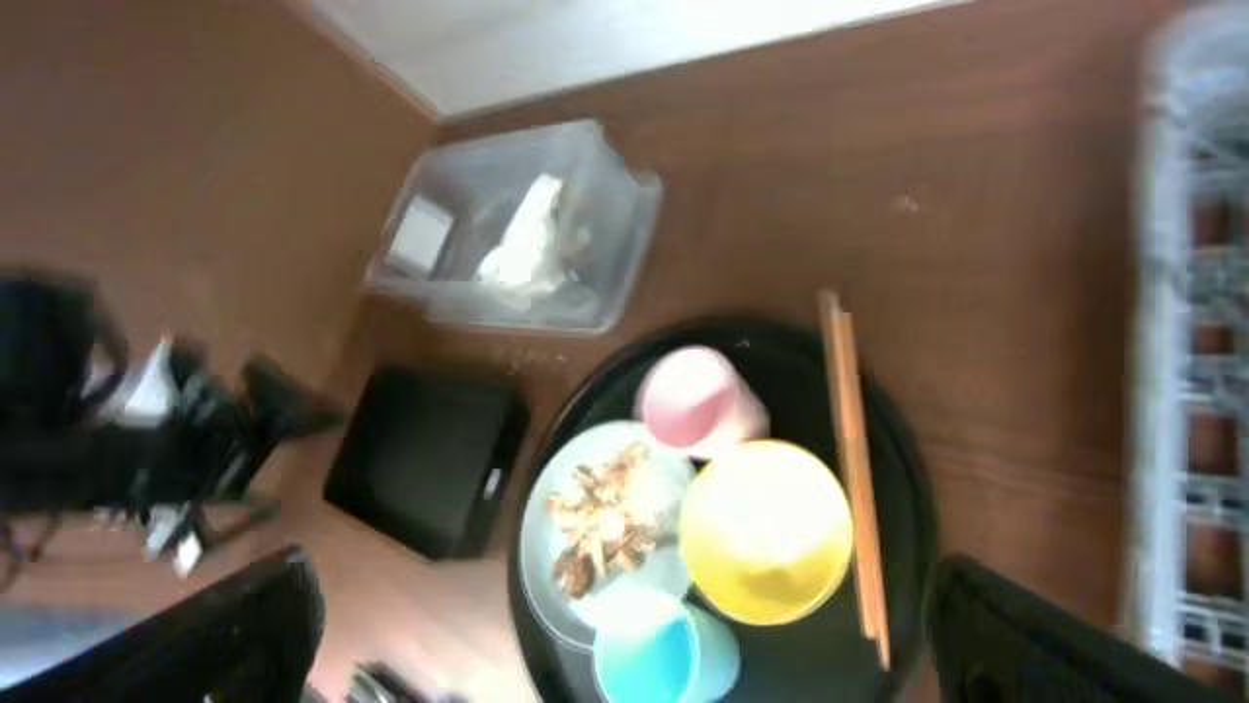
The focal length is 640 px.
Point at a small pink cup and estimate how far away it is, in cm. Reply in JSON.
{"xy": [699, 409], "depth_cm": 46.2}
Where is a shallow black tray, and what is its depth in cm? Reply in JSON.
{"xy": [808, 661], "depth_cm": 41.8}
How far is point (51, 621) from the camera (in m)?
0.787
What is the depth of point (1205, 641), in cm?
31.2
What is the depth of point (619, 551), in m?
0.518
